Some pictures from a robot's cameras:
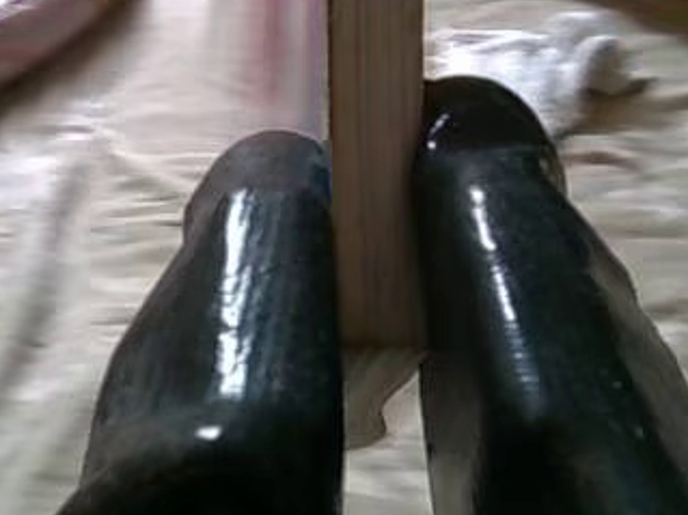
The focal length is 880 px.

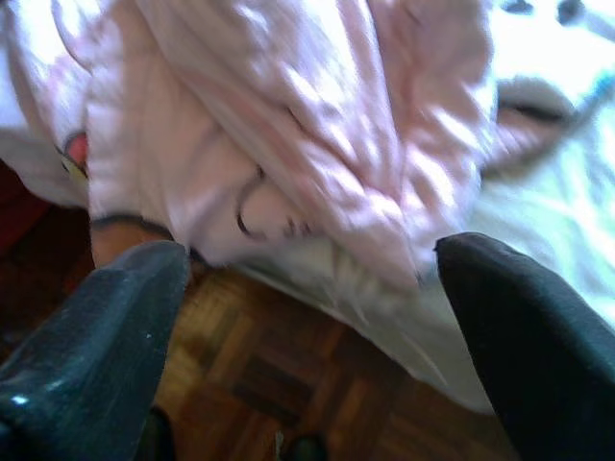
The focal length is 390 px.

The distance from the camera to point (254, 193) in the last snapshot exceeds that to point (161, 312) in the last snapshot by 18.5 cm.
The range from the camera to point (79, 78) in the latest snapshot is 29.1 cm.
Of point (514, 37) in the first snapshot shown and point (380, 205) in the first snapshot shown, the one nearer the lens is point (380, 205) in the first snapshot shown.
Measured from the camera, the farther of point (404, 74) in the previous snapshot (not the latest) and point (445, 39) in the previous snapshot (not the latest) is point (445, 39) in the previous snapshot (not the latest).
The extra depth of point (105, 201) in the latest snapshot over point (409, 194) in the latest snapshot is 6.7 cm.
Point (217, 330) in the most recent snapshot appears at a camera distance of 70.8 cm.
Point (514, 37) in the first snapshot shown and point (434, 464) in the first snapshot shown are 67.5 cm apart.
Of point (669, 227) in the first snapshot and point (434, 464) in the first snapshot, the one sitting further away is point (669, 227) in the first snapshot.
